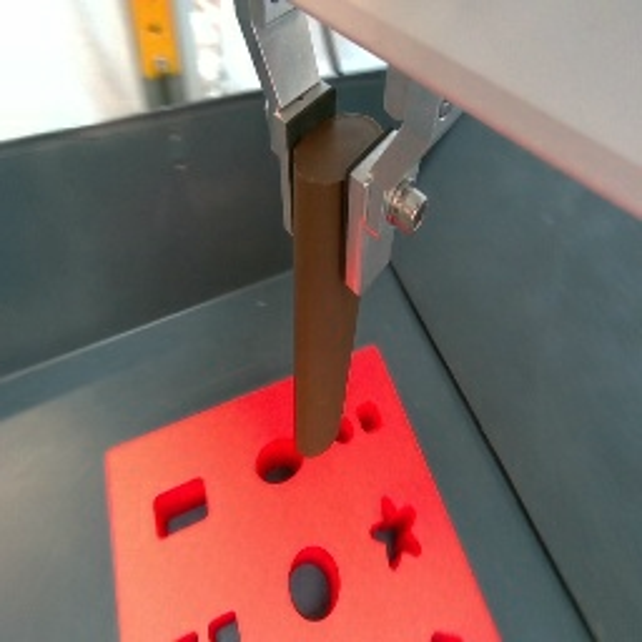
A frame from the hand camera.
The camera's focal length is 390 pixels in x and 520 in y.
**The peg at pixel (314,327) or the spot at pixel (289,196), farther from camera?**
the peg at pixel (314,327)

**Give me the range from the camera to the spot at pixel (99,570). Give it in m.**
0.295 metres

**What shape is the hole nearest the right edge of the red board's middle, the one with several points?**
A star

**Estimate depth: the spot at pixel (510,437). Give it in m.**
0.362 metres

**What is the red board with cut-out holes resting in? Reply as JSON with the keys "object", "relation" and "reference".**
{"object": "red board", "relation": "in", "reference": "grey bin"}

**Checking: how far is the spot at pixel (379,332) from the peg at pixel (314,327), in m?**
0.273 metres

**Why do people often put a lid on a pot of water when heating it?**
The lid keeps heat in, so the water boils sooner.

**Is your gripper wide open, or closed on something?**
Closed on a brown peg

